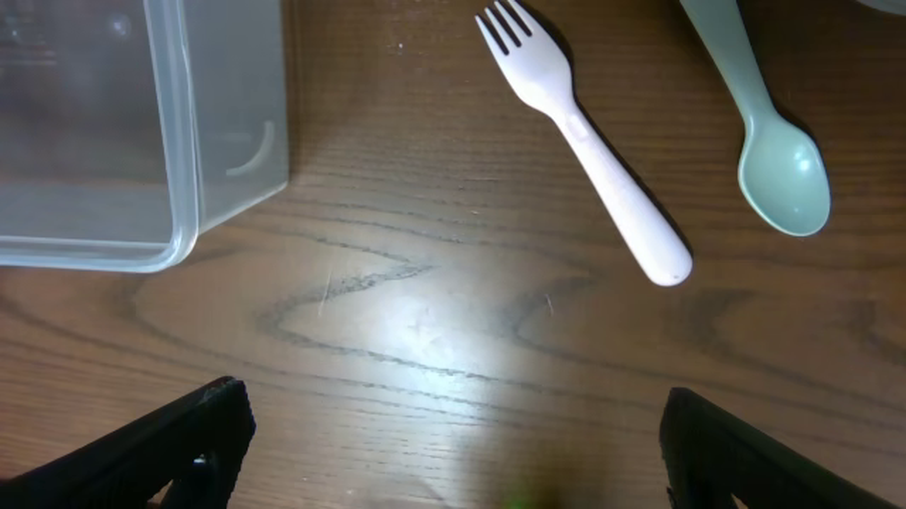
| Image vertical correction to aim the jaws at the pale green spoon at [772, 147] | up |
| lateral correction for the pale green spoon at [772, 147] | right |
| finger-to-pale pink fork at [588, 142] gap (centimetres) | 16.1 |
